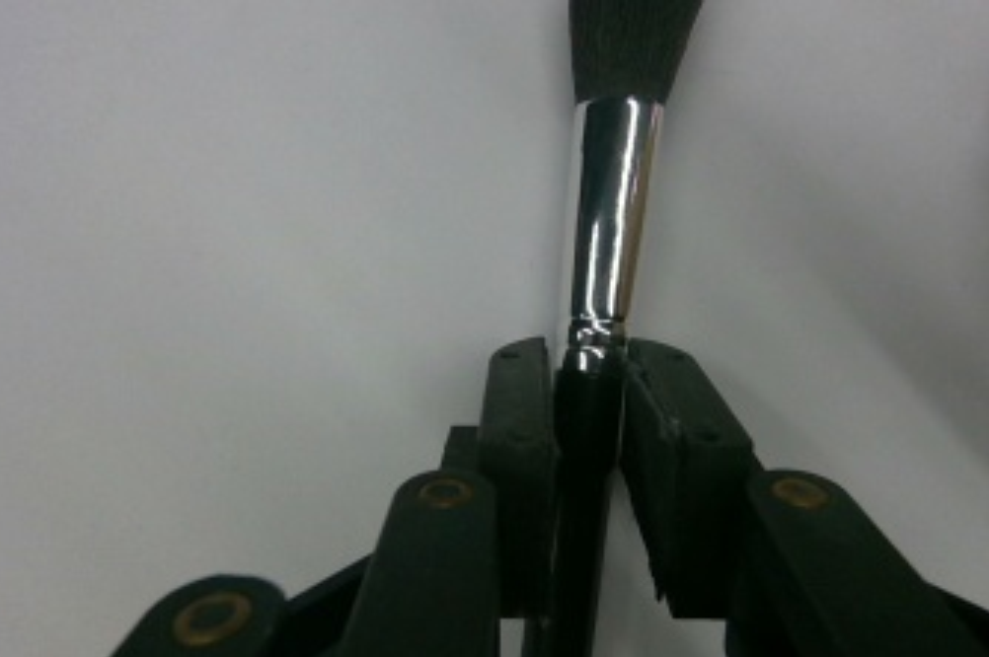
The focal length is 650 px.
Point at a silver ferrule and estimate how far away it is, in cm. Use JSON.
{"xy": [617, 122], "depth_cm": 8.8}
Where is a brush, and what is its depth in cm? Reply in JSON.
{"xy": [632, 34], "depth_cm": 8.7}
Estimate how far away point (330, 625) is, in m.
0.063
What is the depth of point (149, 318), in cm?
11.6
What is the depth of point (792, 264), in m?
0.116
